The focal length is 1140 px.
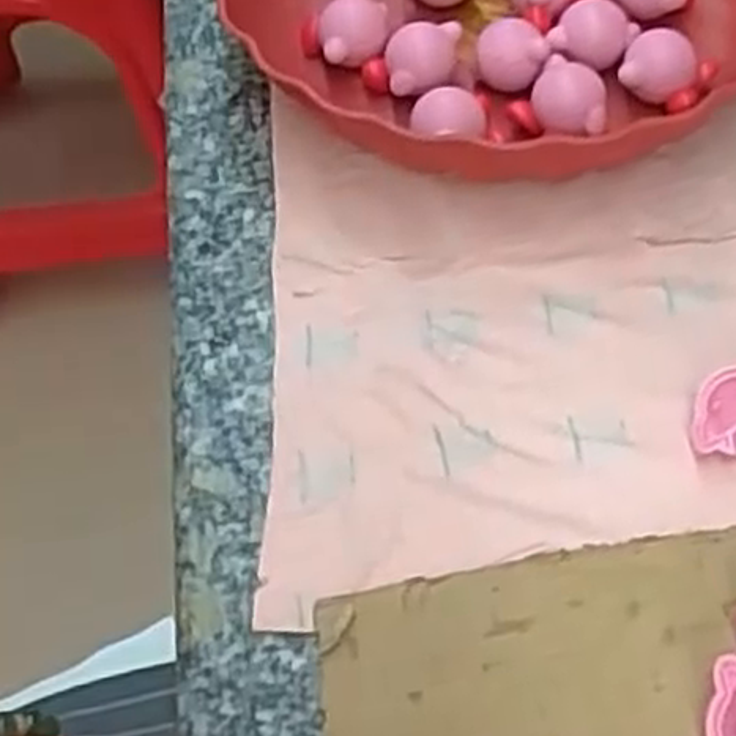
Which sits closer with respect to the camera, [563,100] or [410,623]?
[410,623]

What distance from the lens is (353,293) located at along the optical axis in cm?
41.7

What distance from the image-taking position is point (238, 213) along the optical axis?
1.462ft

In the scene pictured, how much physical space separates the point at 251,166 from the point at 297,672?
206mm

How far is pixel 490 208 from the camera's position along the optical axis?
43.3cm

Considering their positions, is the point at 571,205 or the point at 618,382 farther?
the point at 571,205

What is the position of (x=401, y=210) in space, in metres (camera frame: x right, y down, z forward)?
(0.013, -0.061, 0.437)

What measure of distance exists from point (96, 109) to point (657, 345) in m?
1.396

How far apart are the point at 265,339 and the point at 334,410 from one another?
0.040 metres

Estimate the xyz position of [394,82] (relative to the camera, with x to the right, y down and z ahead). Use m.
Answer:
(0.011, -0.115, 0.452)

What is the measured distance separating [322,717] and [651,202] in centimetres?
22.2

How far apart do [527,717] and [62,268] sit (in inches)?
43.40

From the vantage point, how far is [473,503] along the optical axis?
0.366 metres

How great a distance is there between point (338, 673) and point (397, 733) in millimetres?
24

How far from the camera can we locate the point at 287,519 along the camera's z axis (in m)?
0.370

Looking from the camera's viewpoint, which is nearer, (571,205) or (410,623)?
(410,623)

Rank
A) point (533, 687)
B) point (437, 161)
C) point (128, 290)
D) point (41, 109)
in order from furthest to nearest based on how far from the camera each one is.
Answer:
point (41, 109) > point (128, 290) > point (437, 161) > point (533, 687)

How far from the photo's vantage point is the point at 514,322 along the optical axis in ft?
1.326

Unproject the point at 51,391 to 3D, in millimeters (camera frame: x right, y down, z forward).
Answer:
(-384, 25, 1440)

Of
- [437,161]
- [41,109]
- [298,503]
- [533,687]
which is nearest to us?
[533,687]

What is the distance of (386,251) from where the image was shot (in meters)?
0.427

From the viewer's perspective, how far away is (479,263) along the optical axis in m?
0.419

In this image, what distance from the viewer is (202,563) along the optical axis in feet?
1.202
